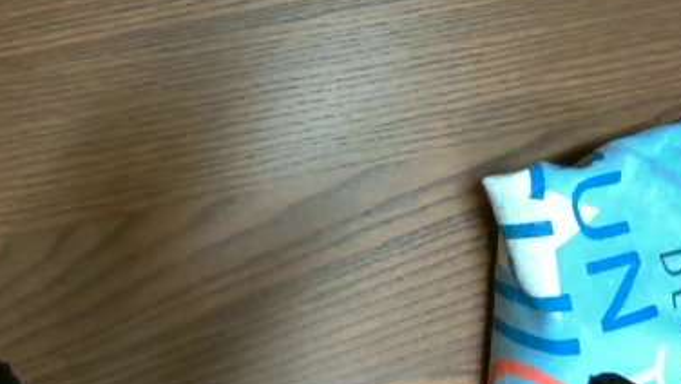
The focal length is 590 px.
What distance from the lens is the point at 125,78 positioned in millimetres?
293

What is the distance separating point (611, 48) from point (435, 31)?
9.9 centimetres

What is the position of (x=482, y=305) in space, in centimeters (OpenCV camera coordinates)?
(7.8, 6.2, 33.1)

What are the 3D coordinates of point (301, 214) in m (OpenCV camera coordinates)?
(-0.021, 0.012, 0.312)

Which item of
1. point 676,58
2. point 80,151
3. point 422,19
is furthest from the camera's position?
point 676,58

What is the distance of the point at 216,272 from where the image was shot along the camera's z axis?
12.11 inches

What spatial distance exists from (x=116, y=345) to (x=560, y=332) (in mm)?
224

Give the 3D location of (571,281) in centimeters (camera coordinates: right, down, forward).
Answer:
(10.9, 4.2, 28.5)

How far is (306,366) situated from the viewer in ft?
1.046

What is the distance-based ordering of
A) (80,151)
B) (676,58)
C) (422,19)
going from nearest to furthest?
(80,151) → (422,19) → (676,58)

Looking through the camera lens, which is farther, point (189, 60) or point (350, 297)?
point (350, 297)

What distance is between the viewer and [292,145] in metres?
0.308

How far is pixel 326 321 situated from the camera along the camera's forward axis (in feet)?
1.045

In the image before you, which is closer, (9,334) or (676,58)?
(9,334)

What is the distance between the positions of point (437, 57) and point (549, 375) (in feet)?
0.561

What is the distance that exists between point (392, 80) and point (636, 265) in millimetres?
152

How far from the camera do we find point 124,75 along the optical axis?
0.293m

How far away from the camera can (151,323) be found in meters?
0.305

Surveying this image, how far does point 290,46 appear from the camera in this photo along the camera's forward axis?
0.998ft

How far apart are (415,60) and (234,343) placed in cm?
17.9

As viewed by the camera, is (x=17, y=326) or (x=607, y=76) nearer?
(x=17, y=326)

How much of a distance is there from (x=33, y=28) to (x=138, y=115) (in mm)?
67

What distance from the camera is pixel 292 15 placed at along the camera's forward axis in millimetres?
303
